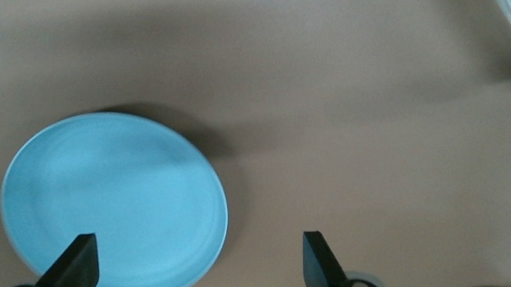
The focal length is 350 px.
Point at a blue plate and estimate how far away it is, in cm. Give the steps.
Pixel: (117, 176)
Edges: (14, 158), (217, 255)
Apparent span = √((217 − 14)² + (255 − 158)²) = 225 px
True span ≈ 20.1 cm
Distance from the camera = focal length × true span / apparent span = 350 × 20.1 / 225 = 31.3 cm
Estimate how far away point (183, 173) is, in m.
0.32
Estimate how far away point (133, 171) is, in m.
0.32
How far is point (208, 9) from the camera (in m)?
0.27
